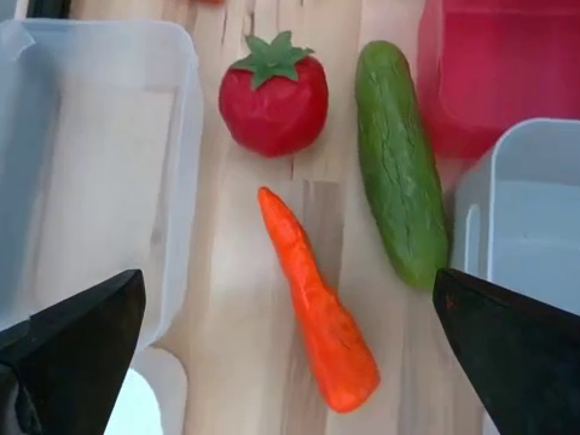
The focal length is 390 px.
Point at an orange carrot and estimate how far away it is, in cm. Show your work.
Location: (317, 307)
Edge pixels: (265, 187), (360, 405)
Apparent span = sqrt((360 - 265)^2 + (405 - 187)^2) = 238 px
True span ≈ 14.1 cm
Depth = focal length * true span / apparent span = 390 * 14.1 / 238 = 23.1 cm
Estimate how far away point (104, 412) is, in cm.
8.5
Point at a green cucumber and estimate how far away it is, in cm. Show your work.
Location: (402, 157)
Edge pixels: (371, 41), (425, 290)
Apparent span = sqrt((425 - 371)^2 + (290 - 41)^2) = 255 px
True span ≈ 16.3 cm
Depth = focal length * true span / apparent span = 390 * 16.3 / 255 = 24.9 cm
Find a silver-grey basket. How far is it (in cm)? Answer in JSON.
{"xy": [552, 218], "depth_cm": 25.2}
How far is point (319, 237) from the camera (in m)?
0.266
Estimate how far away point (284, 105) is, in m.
0.220
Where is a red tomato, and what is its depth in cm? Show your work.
Location: (274, 93)
Edge pixels: (266, 42), (280, 155)
Apparent span = sqrt((280 - 266)^2 + (155 - 42)^2) = 114 px
True span ≈ 6.7 cm
Depth = focal length * true span / apparent span = 390 * 6.7 / 114 = 22.9 cm
